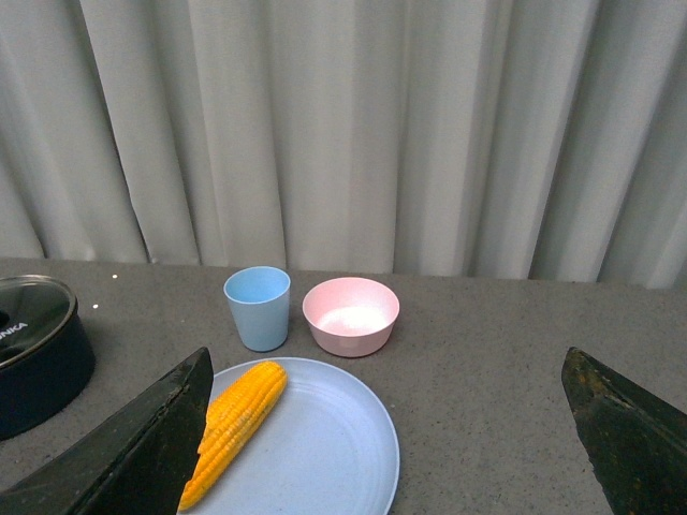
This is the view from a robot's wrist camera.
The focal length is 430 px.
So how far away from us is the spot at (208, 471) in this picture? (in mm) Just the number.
350
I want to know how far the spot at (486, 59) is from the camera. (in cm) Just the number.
52.3
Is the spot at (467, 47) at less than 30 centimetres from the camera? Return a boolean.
False
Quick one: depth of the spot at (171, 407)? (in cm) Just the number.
7.9
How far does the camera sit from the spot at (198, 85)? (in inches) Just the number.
22.0
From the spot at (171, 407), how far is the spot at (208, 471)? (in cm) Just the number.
31.8
